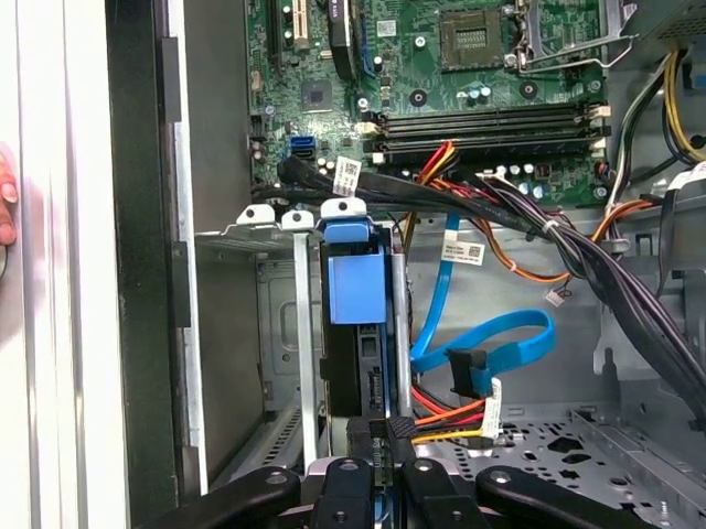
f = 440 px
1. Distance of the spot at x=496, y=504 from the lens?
0.100 m
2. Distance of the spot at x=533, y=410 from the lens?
0.312 m
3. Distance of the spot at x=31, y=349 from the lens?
0.348 m
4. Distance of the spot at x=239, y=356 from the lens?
0.270 m
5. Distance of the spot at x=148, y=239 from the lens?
0.156 m
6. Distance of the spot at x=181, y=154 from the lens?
0.162 m
